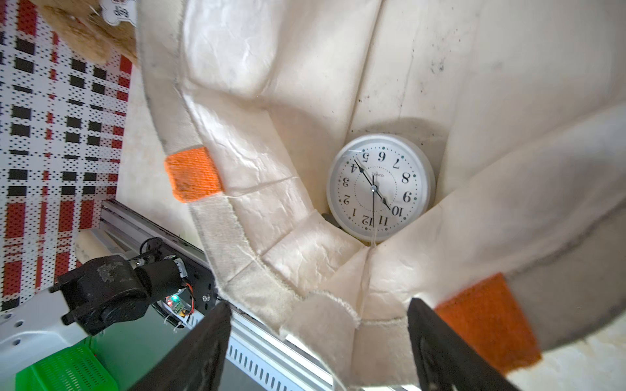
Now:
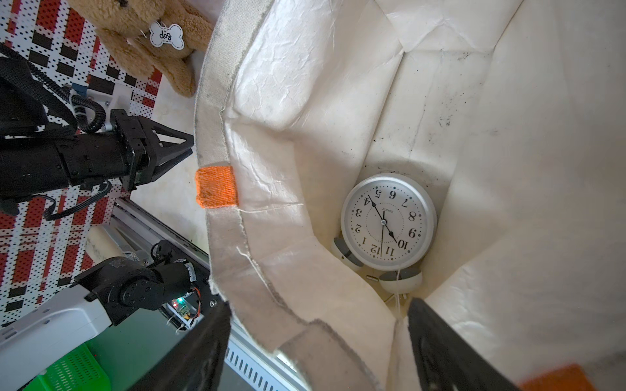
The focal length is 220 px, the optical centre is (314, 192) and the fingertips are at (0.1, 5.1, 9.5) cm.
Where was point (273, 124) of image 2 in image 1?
[241, 92]
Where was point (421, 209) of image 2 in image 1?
[416, 168]
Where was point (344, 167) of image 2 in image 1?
[328, 133]
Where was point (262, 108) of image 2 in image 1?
[224, 73]
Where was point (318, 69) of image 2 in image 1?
[279, 11]
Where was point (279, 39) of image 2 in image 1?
out of view
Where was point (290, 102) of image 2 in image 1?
[255, 61]
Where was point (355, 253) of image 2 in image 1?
[346, 227]
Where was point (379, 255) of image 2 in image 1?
[371, 226]
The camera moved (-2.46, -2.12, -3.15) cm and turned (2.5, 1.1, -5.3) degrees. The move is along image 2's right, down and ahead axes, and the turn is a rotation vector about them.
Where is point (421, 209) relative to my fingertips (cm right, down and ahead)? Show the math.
In image 1: (416, 168)
Lens distortion: small, but non-square pixels can throw off triangulation
Estimated depth ≈ 24.5 cm
Right of the camera ≈ 12.0 cm
Down from the camera ≈ 1.7 cm
From the fingertips = (right, down, depth) - fingertips = (12.0, 1.7, 24.5) - (0.1, 5.1, 9.5) = (11.9, -3.4, 15.0) cm
Would closing now pinch that exact spot? no
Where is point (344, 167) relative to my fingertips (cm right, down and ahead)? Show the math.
In image 1: (328, 133)
Lens distortion: small, but non-square pixels can throw off triangulation
Estimated depth ≈ 30.2 cm
Right of the camera ≈ 4.2 cm
Down from the camera ≈ -3.3 cm
From the fingertips = (right, down, depth) - fingertips = (4.2, -3.3, 30.2) - (0.1, 5.1, 9.5) = (4.1, -8.4, 20.7) cm
Would closing now pinch that exact spot? no
